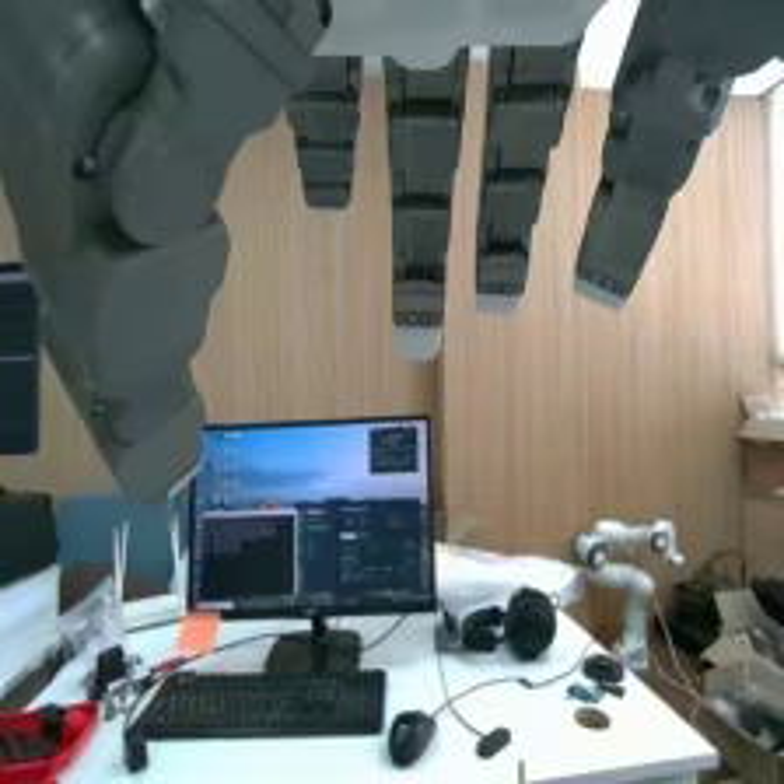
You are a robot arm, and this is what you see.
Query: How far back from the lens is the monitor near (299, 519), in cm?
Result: approximately 106 centimetres
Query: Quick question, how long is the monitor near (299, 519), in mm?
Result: approximately 528 millimetres
